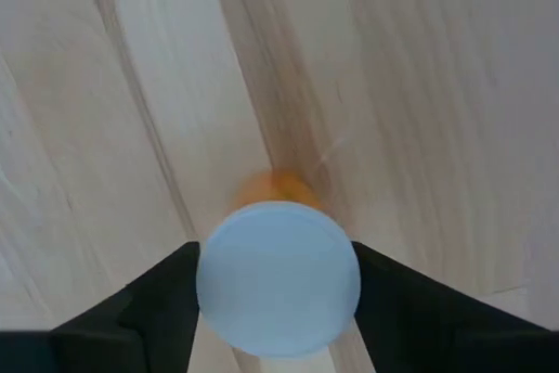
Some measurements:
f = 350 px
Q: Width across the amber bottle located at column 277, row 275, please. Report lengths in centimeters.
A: 4
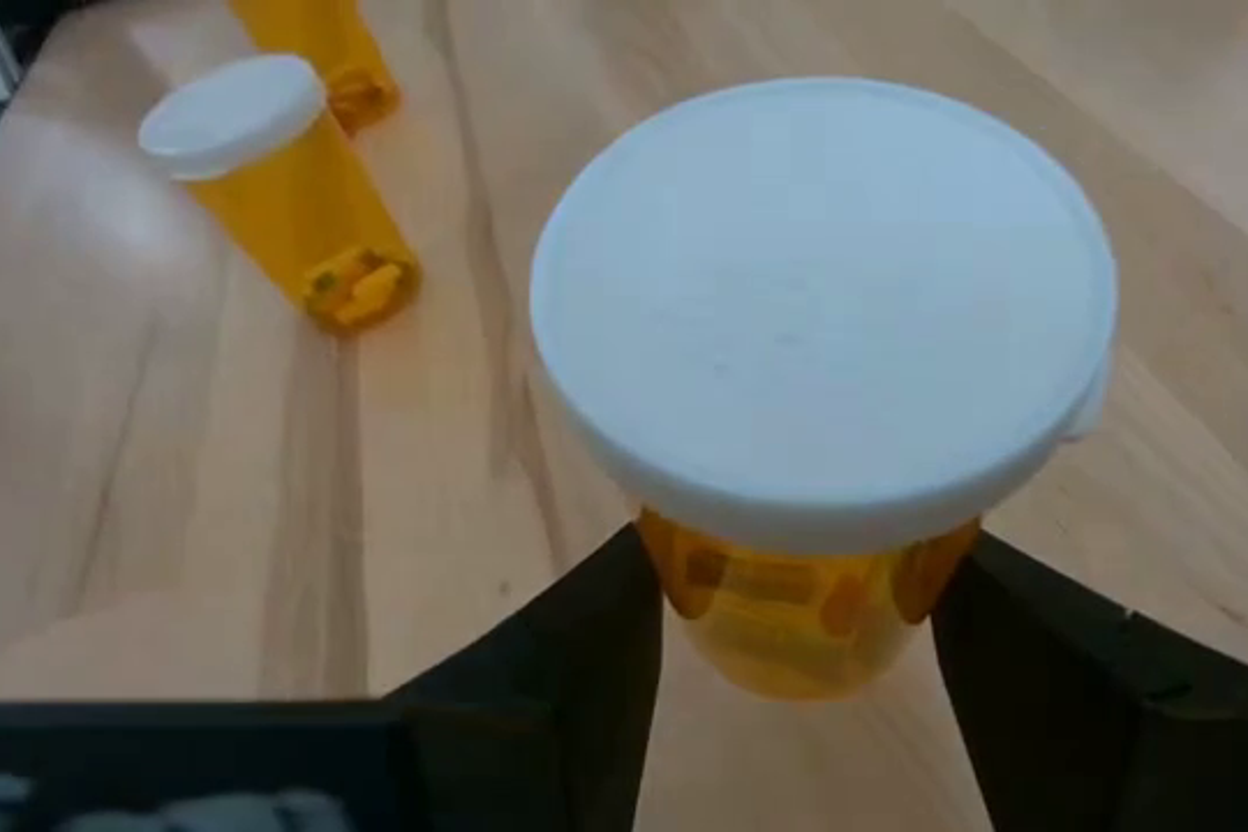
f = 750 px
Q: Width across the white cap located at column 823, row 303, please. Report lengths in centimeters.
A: 4
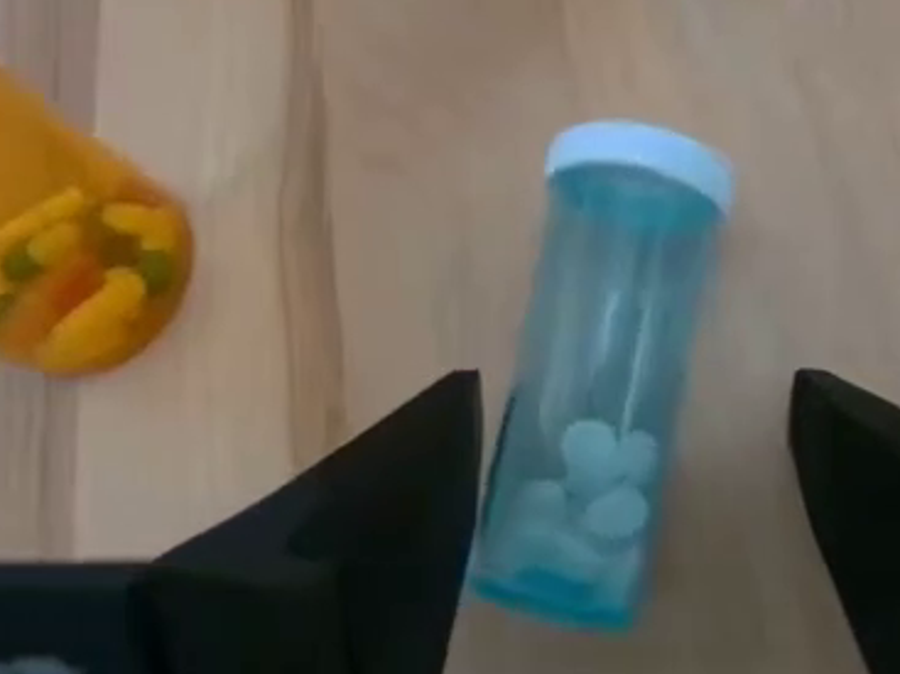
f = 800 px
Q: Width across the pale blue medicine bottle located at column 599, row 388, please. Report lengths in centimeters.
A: 2
